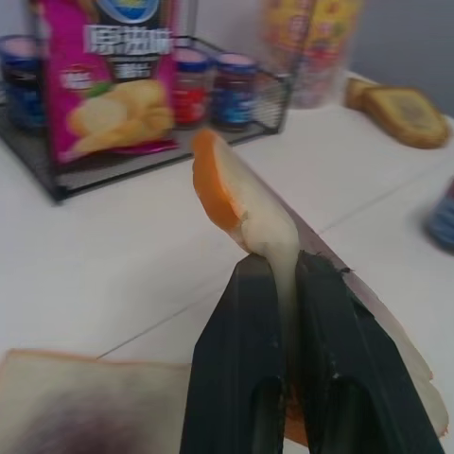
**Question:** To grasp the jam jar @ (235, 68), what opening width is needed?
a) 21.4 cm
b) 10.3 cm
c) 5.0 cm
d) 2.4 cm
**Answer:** c

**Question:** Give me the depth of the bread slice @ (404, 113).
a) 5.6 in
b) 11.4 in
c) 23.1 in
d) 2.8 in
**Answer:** c

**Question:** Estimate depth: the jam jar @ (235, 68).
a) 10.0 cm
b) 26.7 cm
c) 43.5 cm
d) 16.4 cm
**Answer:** c

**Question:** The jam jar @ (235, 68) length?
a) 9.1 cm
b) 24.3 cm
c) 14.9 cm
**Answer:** a

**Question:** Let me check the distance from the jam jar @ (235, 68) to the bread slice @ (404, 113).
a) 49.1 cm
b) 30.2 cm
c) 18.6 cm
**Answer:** b

